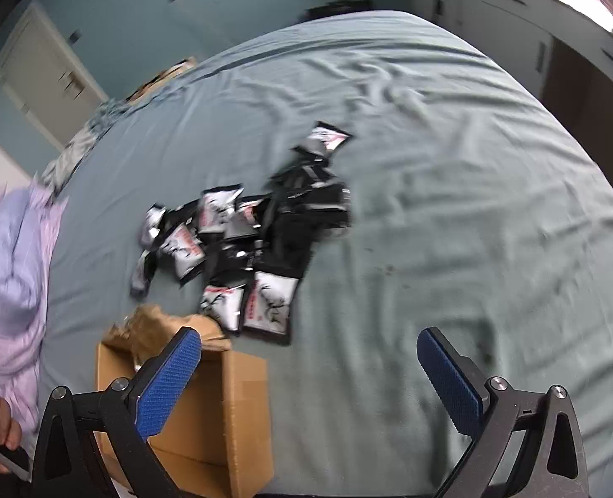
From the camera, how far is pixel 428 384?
0.183 metres

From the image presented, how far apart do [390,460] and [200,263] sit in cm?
29.7

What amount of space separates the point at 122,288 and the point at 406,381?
439 millimetres

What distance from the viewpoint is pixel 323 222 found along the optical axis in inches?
10.93

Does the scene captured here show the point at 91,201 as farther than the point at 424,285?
Yes

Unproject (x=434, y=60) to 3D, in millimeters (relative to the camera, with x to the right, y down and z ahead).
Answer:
(254, -380, 370)

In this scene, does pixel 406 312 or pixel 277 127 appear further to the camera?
pixel 277 127

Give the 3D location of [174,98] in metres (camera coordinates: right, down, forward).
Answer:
(-0.472, -0.543, 0.734)

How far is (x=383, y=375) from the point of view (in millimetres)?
201

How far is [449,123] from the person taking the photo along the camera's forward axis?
293 mm

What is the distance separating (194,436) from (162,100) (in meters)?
1.058

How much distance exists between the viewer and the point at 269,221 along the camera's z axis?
0.293 meters

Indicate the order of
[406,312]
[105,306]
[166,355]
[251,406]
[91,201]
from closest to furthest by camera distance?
[166,355] < [251,406] < [406,312] < [105,306] < [91,201]

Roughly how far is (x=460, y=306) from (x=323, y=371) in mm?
140

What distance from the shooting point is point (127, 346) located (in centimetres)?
20.3

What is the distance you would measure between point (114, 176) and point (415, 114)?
0.804 metres

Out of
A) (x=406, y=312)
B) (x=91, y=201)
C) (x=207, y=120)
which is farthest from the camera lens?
(x=91, y=201)

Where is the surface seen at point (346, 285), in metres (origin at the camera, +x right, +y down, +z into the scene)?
(0.039, 0.035, 0.251)

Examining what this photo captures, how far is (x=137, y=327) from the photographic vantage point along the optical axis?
0.190 m

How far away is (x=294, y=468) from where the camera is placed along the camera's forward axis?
0.178 meters

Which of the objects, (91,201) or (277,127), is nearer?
(277,127)

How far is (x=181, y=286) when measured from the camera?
1.033 feet

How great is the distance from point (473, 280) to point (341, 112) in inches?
12.25
